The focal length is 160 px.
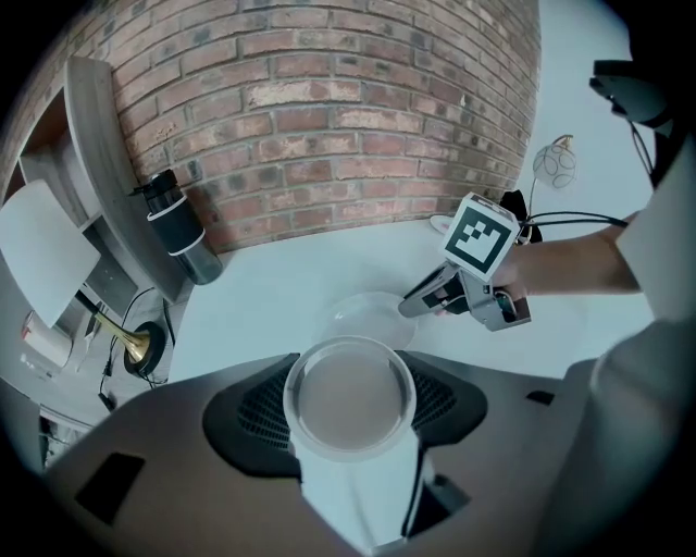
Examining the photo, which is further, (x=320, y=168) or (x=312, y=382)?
(x=320, y=168)

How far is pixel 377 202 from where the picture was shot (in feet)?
1.463

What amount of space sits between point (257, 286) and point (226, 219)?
20.0 centimetres

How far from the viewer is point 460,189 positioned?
48.6 cm

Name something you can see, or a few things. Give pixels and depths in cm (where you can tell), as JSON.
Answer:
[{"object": "cup", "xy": [348, 397], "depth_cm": 6.6}, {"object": "brick wall", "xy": [327, 99]}, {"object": "dark bottle", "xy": [179, 230]}, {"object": "dish", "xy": [364, 319], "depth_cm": 27.0}]

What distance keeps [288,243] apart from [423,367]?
1.406ft

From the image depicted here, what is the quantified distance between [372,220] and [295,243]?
0.238 metres

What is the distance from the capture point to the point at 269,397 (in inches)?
2.45

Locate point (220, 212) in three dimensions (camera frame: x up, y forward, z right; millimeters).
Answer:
(155, 328, -309)

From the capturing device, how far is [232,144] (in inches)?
9.50

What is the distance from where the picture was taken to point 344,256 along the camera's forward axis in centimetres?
38.8

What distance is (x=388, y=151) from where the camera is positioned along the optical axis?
1.147 feet

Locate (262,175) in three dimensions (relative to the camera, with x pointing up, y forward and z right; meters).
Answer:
(0.225, 0.310, -0.188)

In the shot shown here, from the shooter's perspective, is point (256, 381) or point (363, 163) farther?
point (363, 163)

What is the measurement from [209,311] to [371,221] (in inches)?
18.76

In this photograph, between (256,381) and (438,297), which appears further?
(438,297)

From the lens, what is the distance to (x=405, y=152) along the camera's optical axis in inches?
14.17

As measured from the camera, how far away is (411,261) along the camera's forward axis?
376mm
